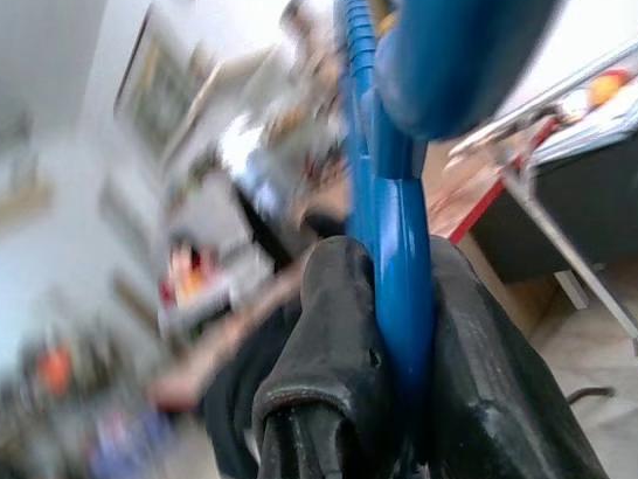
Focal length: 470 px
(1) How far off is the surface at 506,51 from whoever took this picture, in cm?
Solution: 5.4 centimeters
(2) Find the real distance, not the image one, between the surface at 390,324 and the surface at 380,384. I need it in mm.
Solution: 10 millimeters
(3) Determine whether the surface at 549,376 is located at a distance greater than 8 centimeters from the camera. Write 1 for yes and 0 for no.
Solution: 0
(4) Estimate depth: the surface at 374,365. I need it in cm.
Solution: 6.2 centimeters
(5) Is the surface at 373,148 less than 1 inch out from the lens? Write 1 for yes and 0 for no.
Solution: 0
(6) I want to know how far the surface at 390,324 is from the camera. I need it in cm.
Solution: 6.8 centimeters
